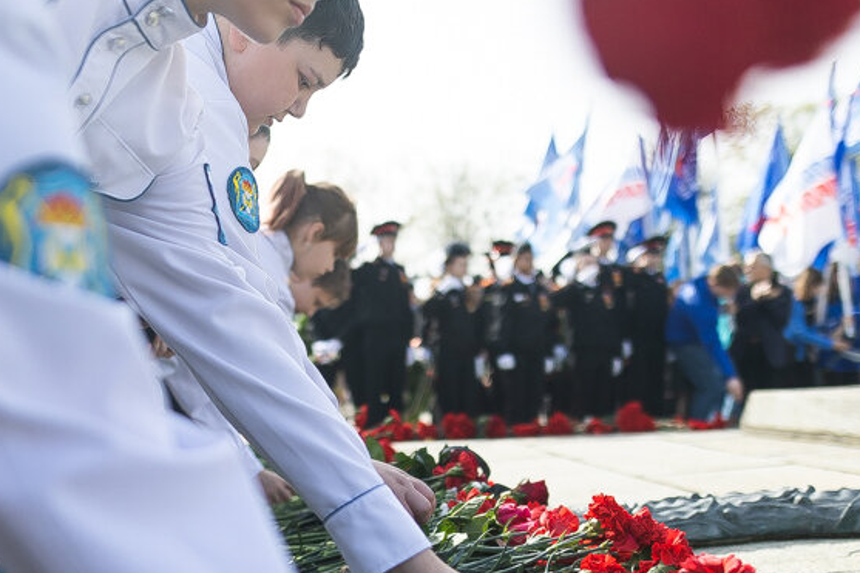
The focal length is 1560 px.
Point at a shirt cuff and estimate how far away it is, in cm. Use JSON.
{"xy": [374, 533], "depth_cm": 142.4}
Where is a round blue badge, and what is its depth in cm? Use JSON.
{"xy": [48, 226], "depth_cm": 77.4}
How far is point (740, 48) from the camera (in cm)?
75.5
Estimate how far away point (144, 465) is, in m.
0.779
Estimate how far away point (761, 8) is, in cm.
75.2
